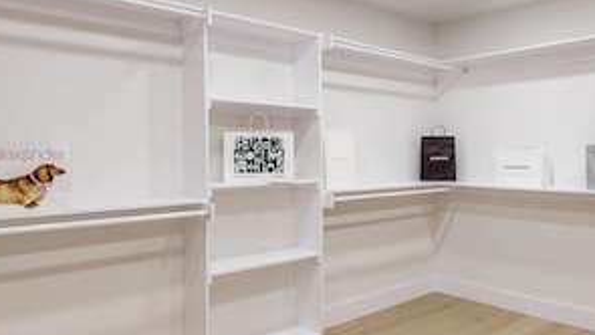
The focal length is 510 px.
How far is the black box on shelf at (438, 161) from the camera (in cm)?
413.7
